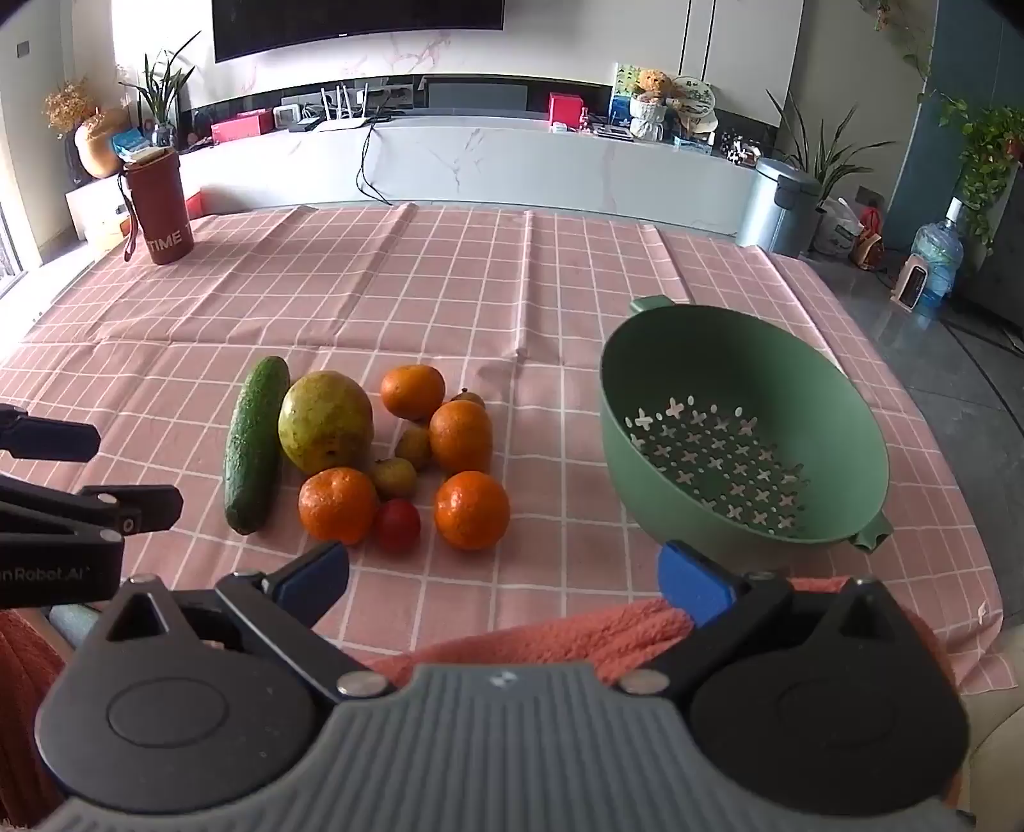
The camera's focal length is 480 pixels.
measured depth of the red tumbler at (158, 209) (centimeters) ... 47.4
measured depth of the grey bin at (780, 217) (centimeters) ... 129.2
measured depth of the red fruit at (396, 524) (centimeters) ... 26.3
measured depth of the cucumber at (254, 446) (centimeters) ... 27.8
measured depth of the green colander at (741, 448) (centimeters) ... 34.1
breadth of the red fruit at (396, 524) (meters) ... 0.027
